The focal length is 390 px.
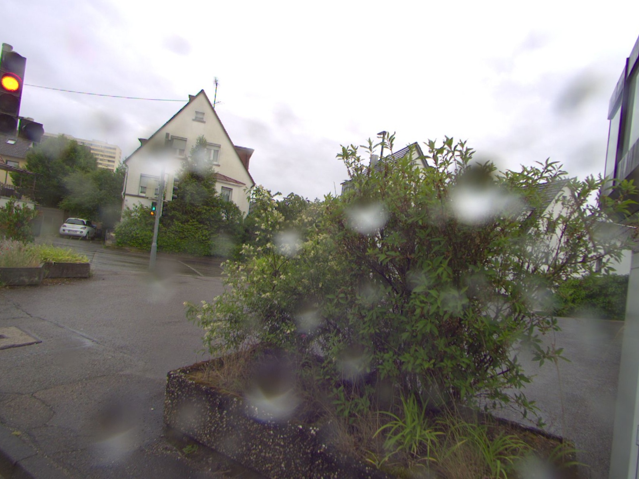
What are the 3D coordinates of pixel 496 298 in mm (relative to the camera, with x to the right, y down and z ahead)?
(932, 299, 2063)

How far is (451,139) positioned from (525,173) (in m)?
0.65

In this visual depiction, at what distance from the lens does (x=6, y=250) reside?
6948mm

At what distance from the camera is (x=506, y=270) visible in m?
1.96

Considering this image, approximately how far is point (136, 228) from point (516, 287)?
81.0 ft

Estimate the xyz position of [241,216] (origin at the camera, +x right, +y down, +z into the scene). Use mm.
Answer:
(-5162, -1443, 26275)

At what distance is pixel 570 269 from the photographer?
2.23m

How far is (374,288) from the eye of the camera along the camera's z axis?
2741 mm

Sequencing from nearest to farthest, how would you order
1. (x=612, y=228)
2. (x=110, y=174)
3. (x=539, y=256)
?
(x=612, y=228)
(x=539, y=256)
(x=110, y=174)

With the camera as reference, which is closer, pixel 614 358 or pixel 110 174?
pixel 614 358

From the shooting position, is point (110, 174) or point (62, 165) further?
point (62, 165)

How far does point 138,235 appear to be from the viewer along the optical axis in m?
23.6

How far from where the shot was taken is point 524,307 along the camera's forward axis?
2222 millimetres

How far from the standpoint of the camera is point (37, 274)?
711cm

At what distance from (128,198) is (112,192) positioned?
617 centimetres

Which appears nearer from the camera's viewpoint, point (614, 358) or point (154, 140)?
point (614, 358)

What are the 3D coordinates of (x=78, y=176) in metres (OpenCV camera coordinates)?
(-18.91, -4.75, 31.23)

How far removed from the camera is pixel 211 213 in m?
24.8

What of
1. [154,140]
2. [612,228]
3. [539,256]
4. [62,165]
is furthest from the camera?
[62,165]

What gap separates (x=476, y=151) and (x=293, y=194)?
127 ft

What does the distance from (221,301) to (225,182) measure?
67.7 ft

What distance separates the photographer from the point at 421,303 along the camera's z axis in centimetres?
236

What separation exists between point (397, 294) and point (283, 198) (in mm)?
37200
